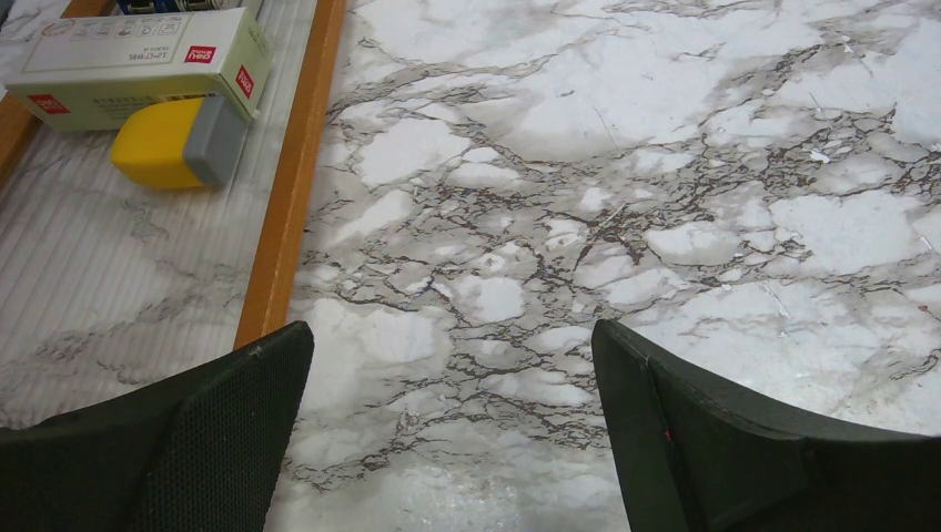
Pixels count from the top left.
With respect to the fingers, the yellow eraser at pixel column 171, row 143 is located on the left.
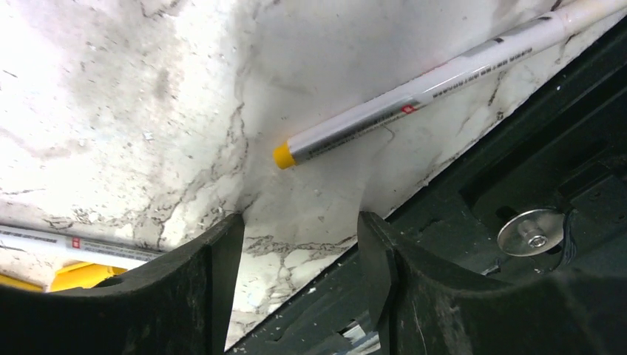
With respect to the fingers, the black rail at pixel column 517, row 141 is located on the right.
